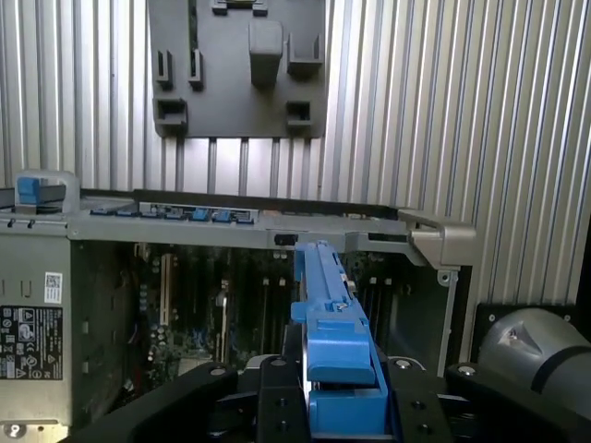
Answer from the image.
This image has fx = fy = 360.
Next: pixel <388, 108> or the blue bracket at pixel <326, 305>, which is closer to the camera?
Looking at pixel <388, 108> and the blue bracket at pixel <326, 305>, what sits nearer the lens is the blue bracket at pixel <326, 305>.
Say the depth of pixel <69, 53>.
Looking through the camera, pixel <69, 53> is about 419 millimeters away.
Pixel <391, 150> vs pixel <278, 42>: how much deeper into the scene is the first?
Behind pixel <278, 42>, at a greater camera distance, sits pixel <391, 150>, by 168 millimeters.
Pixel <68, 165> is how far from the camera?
Pixel <68, 165> appears at a camera distance of 435 millimeters.
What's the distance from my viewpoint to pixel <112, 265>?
Along the camera's viewing axis, pixel <112, 265> is 374 millimeters out.
